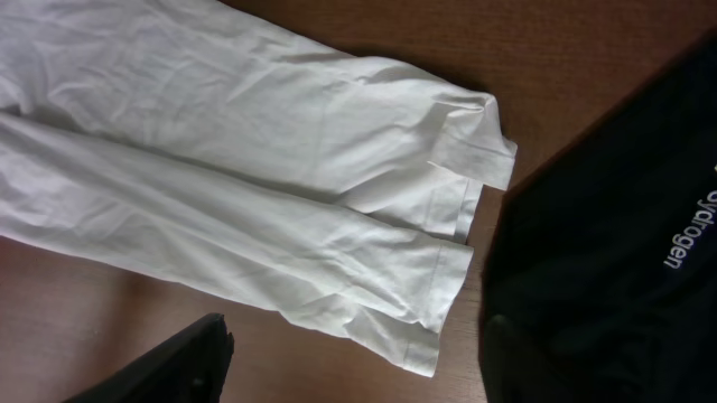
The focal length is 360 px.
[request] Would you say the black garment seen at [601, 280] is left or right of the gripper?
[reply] right
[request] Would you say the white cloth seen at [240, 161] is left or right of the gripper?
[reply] left
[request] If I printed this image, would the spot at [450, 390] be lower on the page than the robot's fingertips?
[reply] yep
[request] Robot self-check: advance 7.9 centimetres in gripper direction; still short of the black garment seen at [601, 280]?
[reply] yep
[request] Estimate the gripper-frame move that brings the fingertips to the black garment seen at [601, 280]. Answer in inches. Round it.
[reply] right by 7; down by 4; forward by 6
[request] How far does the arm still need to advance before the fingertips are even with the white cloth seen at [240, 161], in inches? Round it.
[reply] 9
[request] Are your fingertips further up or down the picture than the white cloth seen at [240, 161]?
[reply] down
